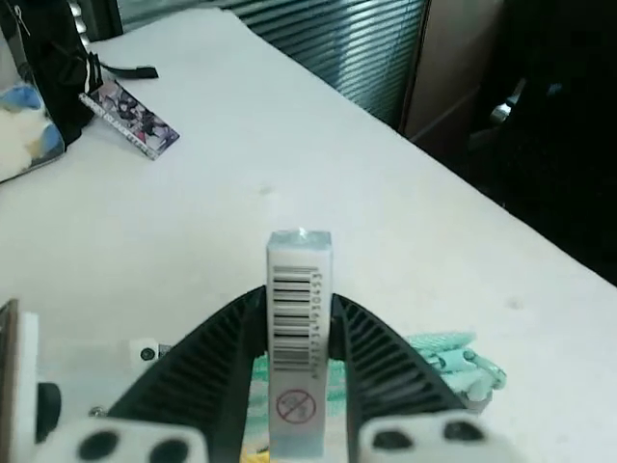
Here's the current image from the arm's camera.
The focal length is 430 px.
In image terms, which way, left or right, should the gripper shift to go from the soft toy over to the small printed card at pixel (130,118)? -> Right.
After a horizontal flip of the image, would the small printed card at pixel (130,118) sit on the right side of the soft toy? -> No.
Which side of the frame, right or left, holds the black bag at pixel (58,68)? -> Left.
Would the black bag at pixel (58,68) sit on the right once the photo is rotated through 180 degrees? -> Yes.
